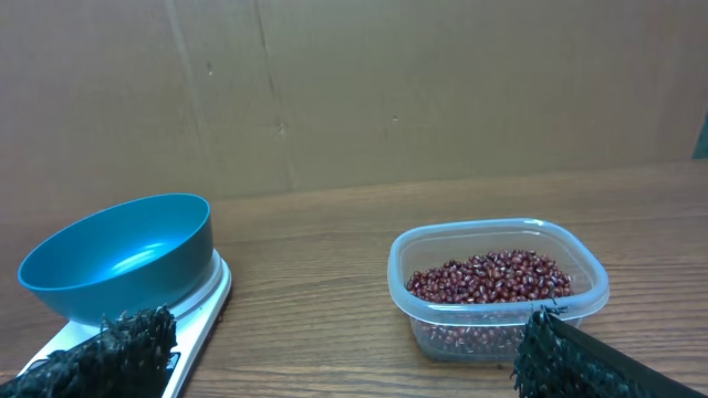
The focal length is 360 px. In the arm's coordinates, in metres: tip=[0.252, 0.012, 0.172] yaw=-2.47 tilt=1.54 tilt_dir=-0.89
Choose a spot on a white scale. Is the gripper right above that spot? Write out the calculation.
White scale: at (205, 299)
Going straight down, the gripper lands: below the picture
Offset right in the picture ≈ -0.171 m
Offset up in the picture ≈ 0.211 m
Picture right, in the arm's axes = (cos(yaw), sin(yaw)) = (cos(-2.47), sin(-2.47)) = (-0.783, -0.622)
Picture up, in the arm's axes = (-sin(yaw), cos(yaw)) = (0.622, -0.783)
Move = offset right × picture right + offset up × picture up = -0.171 × (-0.783, -0.622) + 0.211 × (0.622, -0.783) = (0.265, -0.059) m
Target = tip + move = (0.252, 0.012) + (0.265, -0.059) = (0.517, -0.047) m
Distance to move = √(0.265² + (-0.059)²) = 0.271 m
Lined up (within 0.02 m)? 0.271 ≥ 0.02, so no
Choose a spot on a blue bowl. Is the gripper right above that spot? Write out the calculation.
Blue bowl: at (116, 260)
Going straight down, the gripper lands: below the picture
Offset right in the picture ≈ -0.289 m
Offset up in the picture ≈ 0.263 m
Picture right, in the arm's axes = (cos(yaw), sin(yaw)) = (cos(-2.47), sin(-2.47)) = (-0.783, -0.622)
Picture up, in the arm's axes = (-sin(yaw), cos(yaw)) = (0.622, -0.783)
Move = offset right × picture right + offset up × picture up = -0.289 × (-0.783, -0.622) + 0.263 × (0.622, -0.783) = (0.390, -0.026) m
Target = tip + move = (0.252, 0.012) + (0.390, -0.026) = (0.642, -0.014) m
Distance to move = √(0.390² + (-0.026)²) = 0.391 m
Lined up (within 0.02 m)? 0.391 ≥ 0.02, so no
